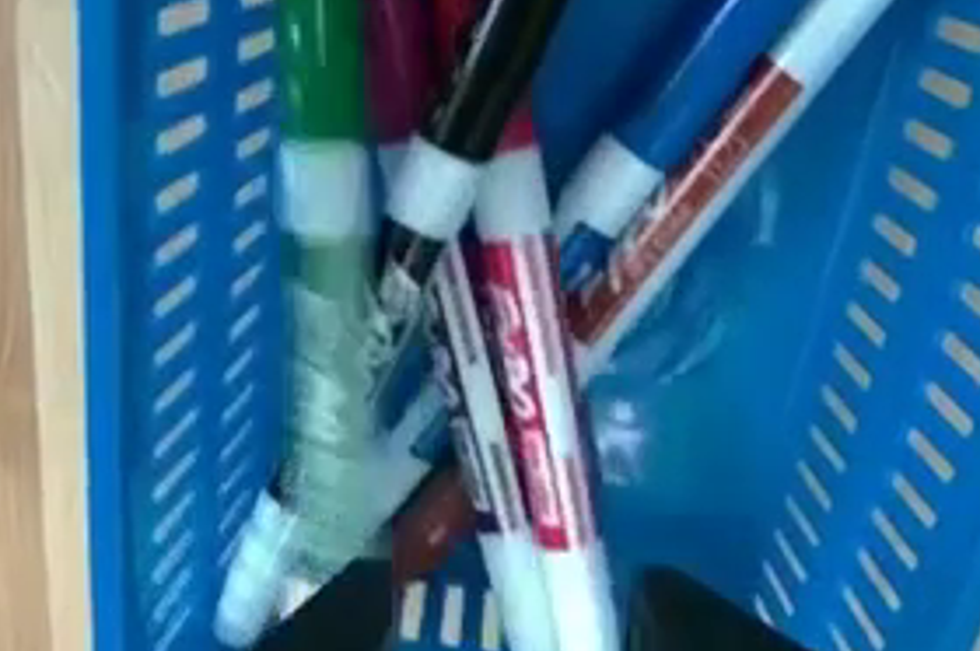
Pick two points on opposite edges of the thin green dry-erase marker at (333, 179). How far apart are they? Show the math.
Physical span ≈ 1.3 cm
Edges: (281, 179), (368, 180)
Span in the image = √((368 - 281)² + (180 - 179)²) = 87 px
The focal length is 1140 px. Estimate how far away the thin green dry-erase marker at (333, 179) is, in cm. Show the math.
Depth = focal length · physical span / span in the image = 1140 · 1.3 / 87 = 17.0 cm
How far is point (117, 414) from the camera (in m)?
0.136
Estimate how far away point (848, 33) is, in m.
0.151
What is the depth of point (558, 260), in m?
0.168
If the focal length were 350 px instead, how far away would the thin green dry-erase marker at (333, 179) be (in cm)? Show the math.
Depth = focal length · physical span / span in the image = 350 · 1.3 / 87 = 5.2 cm
